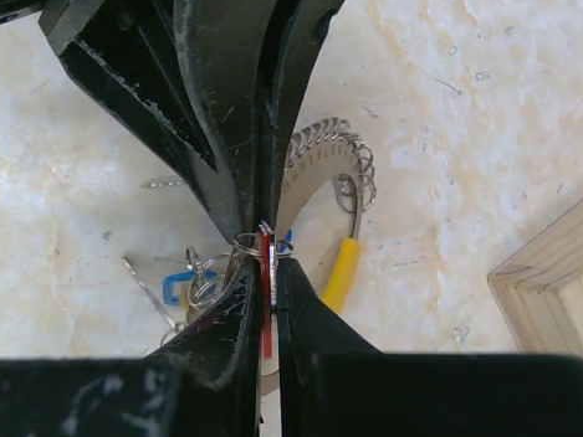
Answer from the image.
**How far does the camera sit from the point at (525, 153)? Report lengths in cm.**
roughly 30.2 centimetres

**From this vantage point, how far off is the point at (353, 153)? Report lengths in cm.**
roughly 24.5 centimetres

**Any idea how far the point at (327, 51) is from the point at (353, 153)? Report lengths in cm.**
roughly 5.8 centimetres

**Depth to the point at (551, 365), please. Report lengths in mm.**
roughly 34 millimetres

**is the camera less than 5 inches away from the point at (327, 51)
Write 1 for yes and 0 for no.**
0

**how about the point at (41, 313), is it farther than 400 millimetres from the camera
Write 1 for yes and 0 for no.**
0

